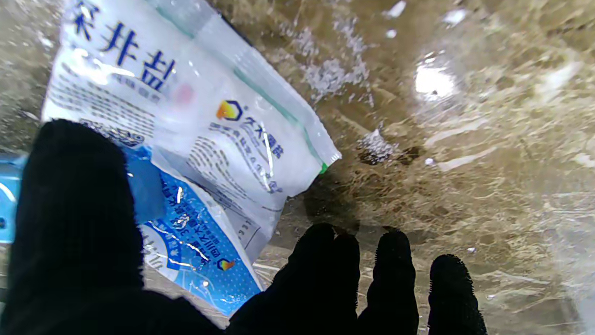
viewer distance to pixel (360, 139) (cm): 13
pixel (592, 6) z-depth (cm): 8
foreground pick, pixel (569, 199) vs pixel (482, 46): pixel (482, 46)
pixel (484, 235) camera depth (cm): 17
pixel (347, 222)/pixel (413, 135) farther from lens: pixel (347, 222)
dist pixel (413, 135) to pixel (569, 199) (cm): 9
